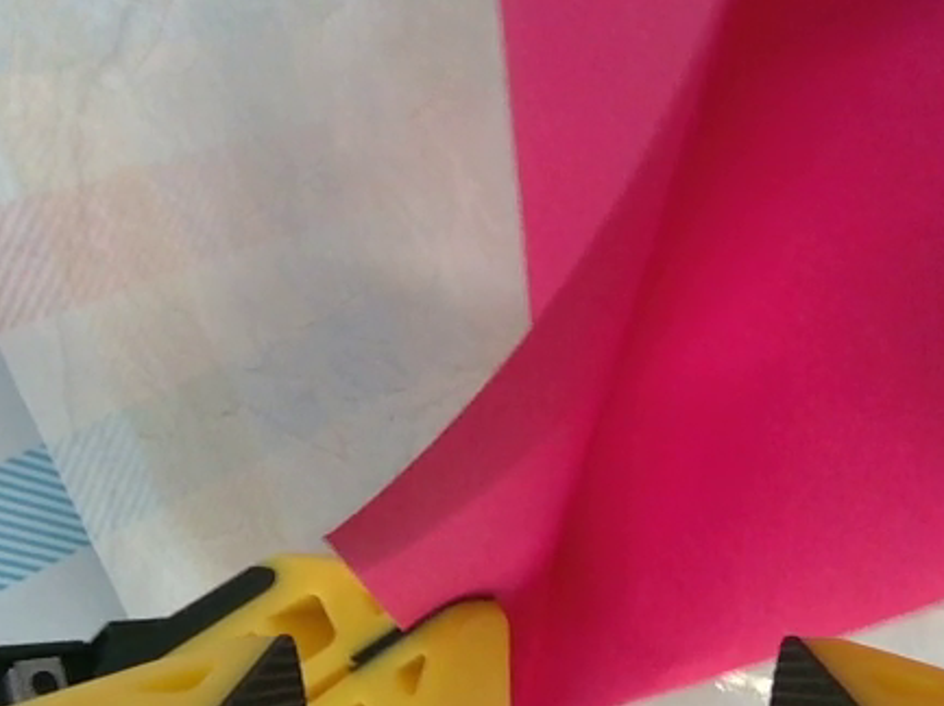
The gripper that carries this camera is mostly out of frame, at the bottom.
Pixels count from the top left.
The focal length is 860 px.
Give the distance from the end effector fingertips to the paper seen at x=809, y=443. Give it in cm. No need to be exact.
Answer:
Roughly 6 cm
